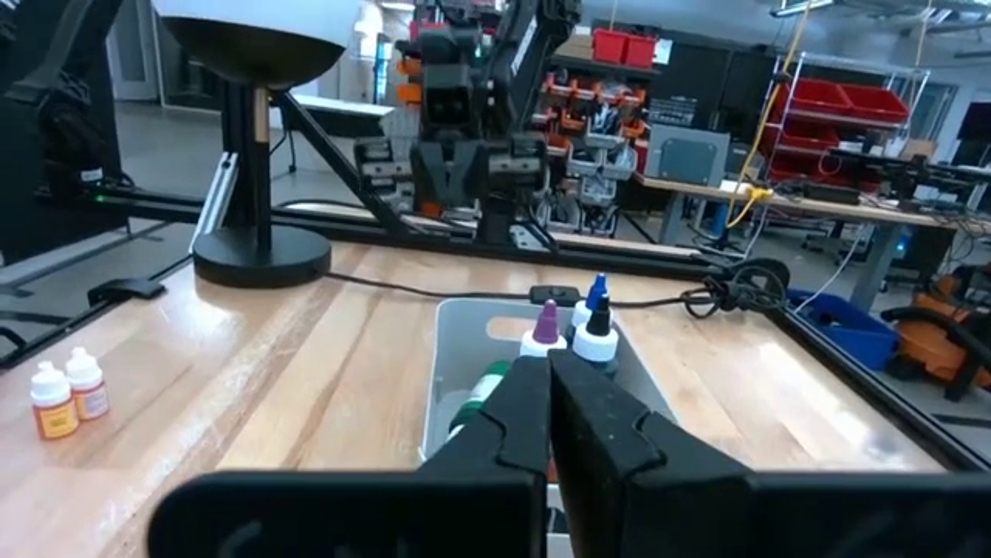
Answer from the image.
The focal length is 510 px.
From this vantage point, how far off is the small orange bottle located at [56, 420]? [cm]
31
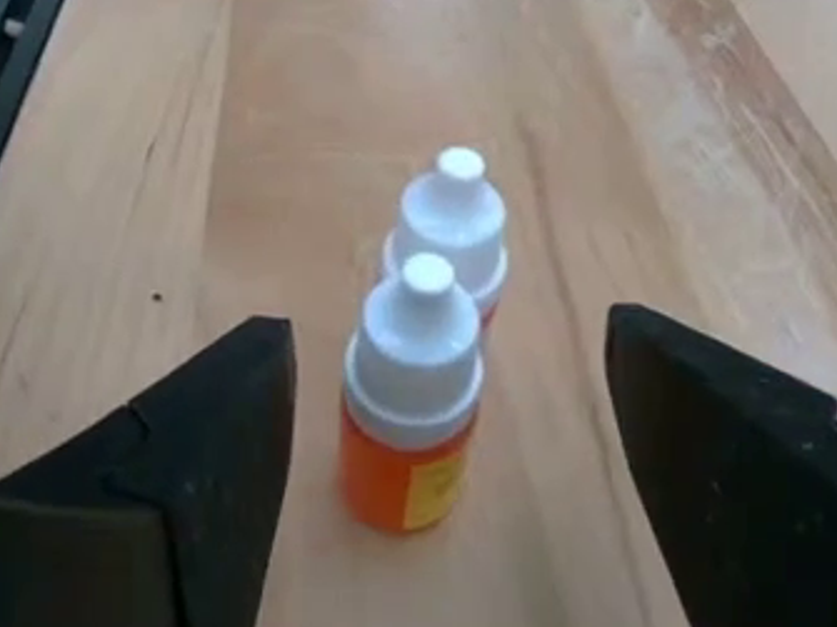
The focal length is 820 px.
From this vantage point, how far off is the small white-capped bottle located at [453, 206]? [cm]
11
